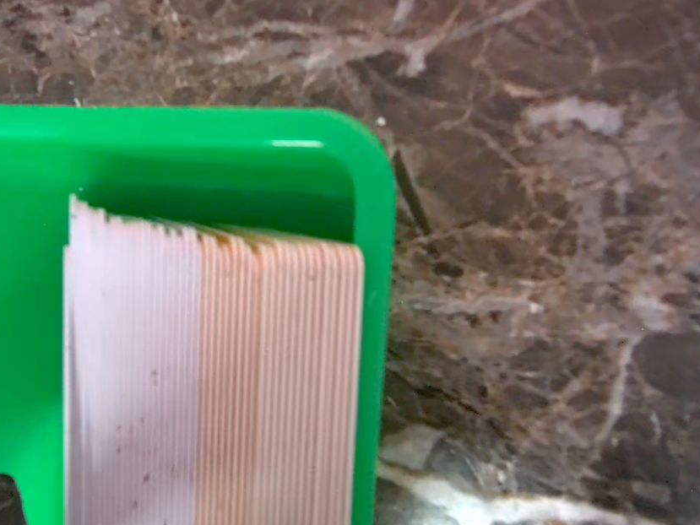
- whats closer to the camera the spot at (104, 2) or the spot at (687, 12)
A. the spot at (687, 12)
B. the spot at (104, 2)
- A
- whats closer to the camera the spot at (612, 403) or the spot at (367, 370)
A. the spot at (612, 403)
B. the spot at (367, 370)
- B
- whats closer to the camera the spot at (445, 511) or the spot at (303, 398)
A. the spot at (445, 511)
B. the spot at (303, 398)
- B
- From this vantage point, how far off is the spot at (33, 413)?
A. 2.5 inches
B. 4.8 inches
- B
